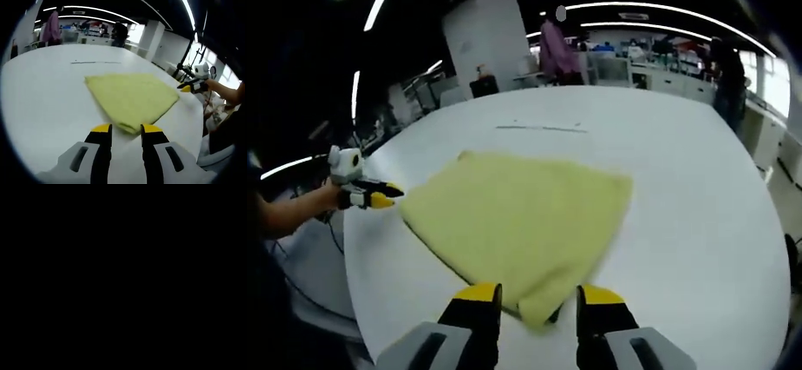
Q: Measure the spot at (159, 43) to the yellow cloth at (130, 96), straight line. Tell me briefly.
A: Just about 5.445 m.
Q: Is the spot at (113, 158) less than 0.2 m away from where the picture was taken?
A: Yes.
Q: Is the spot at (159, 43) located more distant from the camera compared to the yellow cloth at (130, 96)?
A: Yes.
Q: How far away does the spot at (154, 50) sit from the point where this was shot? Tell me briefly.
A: About 4.120 m from the camera.
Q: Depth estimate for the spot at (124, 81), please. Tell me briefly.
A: Close to 0.282 m.
